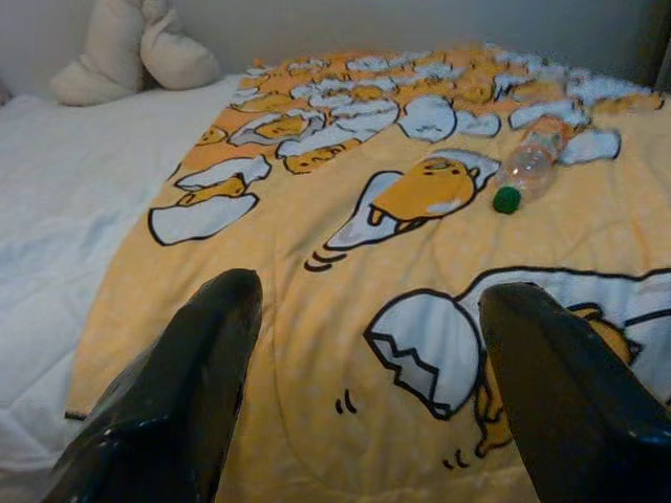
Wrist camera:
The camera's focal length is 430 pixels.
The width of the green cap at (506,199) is 0.028m.
